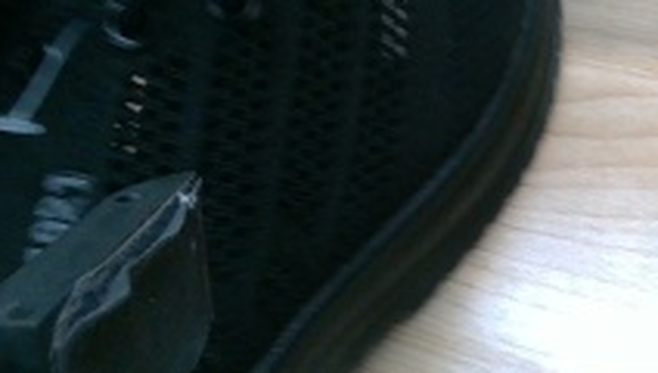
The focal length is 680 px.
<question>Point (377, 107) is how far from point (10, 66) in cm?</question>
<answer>9.0 cm</answer>
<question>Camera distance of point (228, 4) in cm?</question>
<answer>15.9 cm</answer>
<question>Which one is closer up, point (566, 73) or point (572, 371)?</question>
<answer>point (572, 371)</answer>
